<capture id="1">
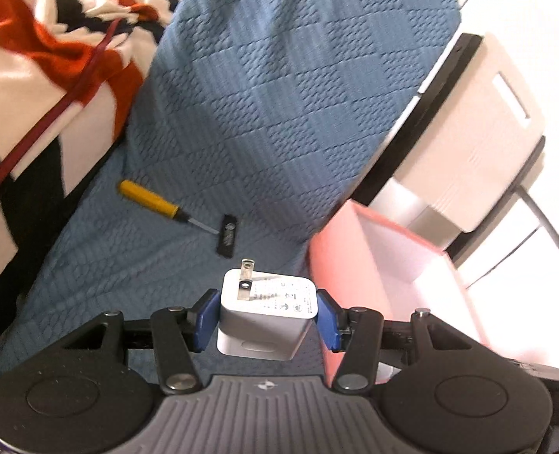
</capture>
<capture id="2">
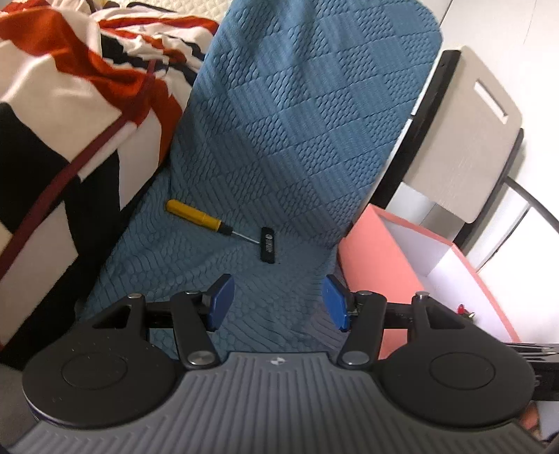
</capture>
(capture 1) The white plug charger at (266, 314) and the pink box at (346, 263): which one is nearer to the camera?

Of the white plug charger at (266, 314) and the pink box at (346, 263), the lower depth value goes to the white plug charger.

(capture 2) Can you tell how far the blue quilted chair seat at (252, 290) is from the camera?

Along the camera's viewing axis, the blue quilted chair seat at (252, 290) is 0.348 m out.

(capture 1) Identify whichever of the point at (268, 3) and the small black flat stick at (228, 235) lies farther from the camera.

Of the point at (268, 3) and the small black flat stick at (228, 235), the camera is farther from the small black flat stick at (228, 235).

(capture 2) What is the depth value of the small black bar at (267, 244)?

From the look of it, the small black bar at (267, 244) is 0.435 m from the camera.

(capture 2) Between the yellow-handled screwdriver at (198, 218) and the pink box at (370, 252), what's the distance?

The distance of the yellow-handled screwdriver at (198, 218) from the pink box at (370, 252) is about 0.288 m.

